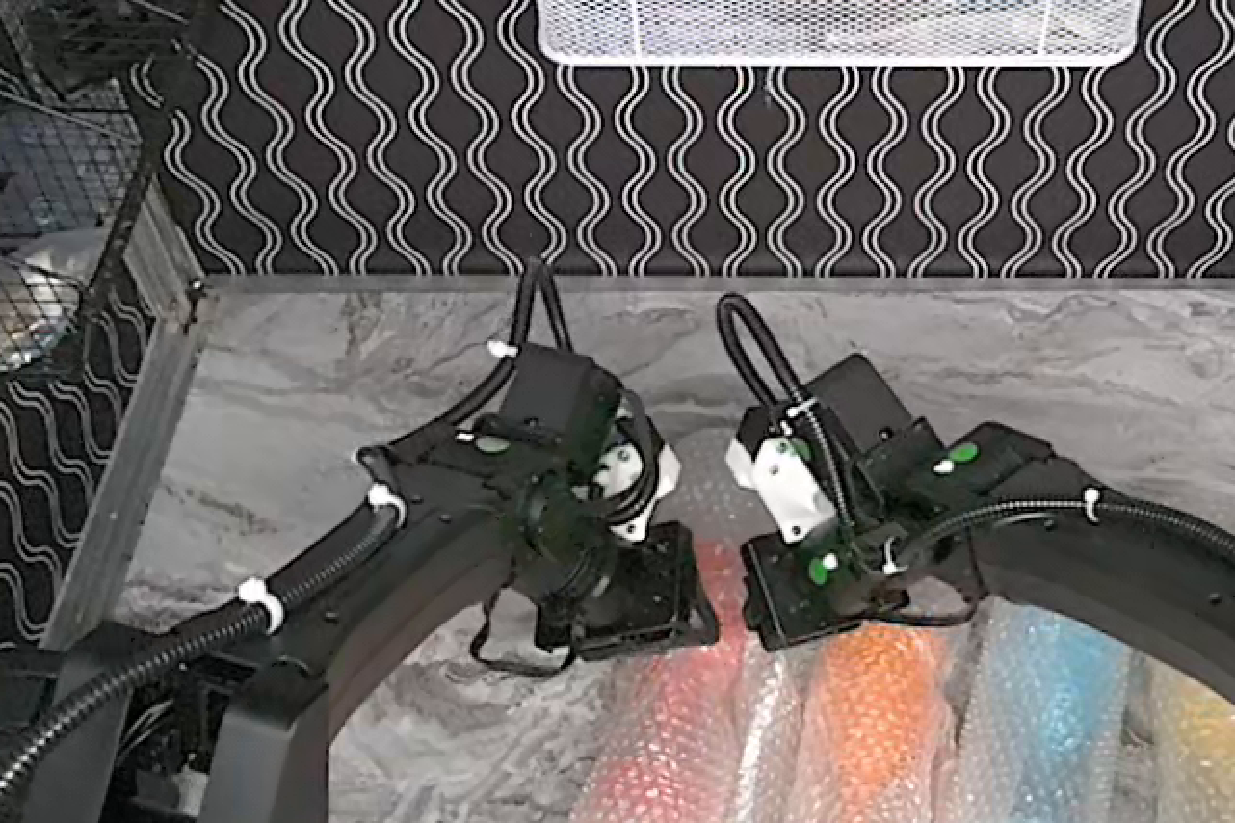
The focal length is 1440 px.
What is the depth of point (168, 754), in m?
0.531
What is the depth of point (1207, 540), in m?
0.610
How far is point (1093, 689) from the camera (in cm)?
90.9
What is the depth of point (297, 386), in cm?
115.9
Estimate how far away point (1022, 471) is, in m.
0.701
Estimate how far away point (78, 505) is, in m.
1.136
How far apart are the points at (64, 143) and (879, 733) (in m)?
0.639
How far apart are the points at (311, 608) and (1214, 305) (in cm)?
88.4
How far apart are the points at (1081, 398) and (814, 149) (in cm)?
29.7
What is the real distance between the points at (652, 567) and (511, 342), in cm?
15.4
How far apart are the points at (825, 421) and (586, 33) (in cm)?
32.9
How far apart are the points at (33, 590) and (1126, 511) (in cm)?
81.3
